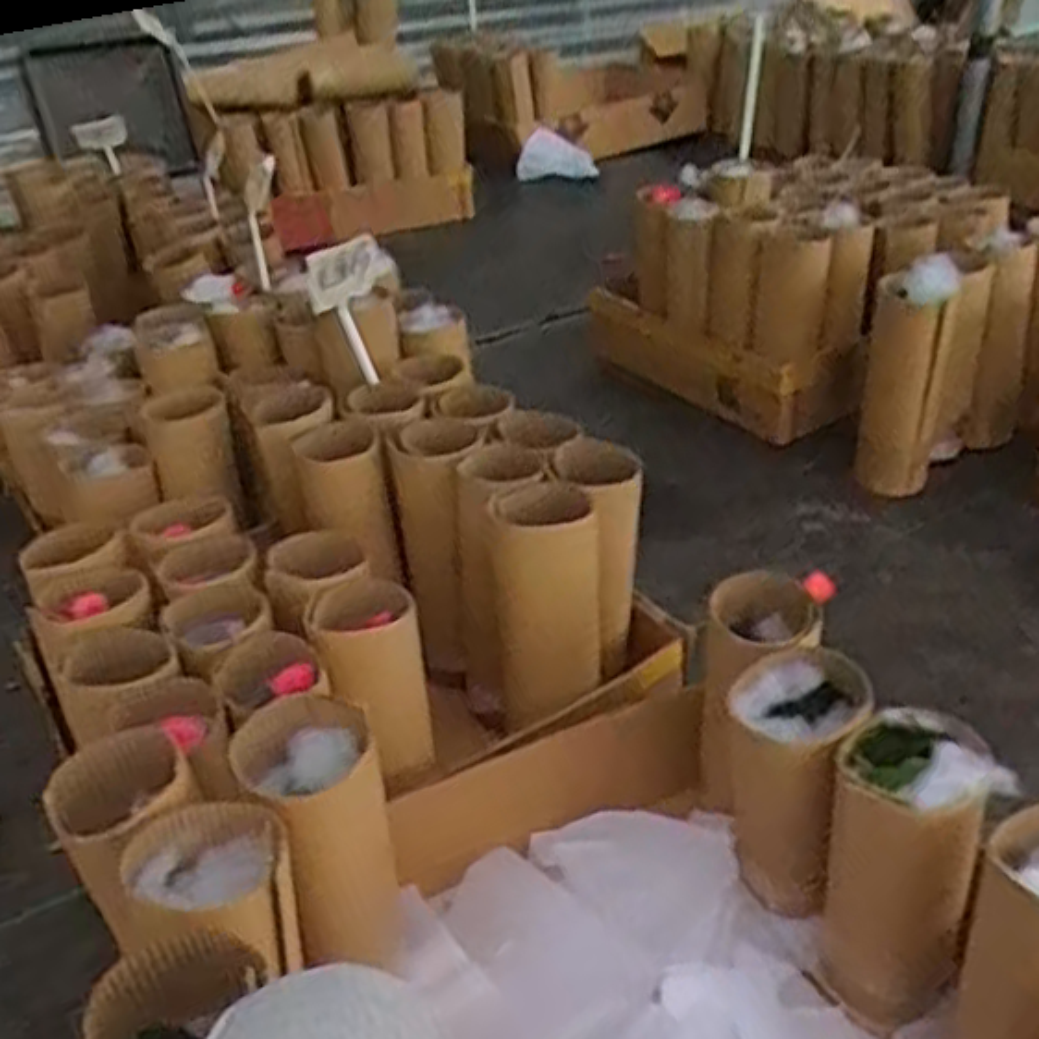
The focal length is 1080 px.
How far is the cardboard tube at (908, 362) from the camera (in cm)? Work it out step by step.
Edges: (924, 256), (882, 497)
Actual span ≈ 32.4 cm
Apparent span = √((924 - 882)² + (497 - 256)²) = 245 px
Depth = focal length · actual span / apparent span = 1080 · 32.4 / 245 = 142.8 cm
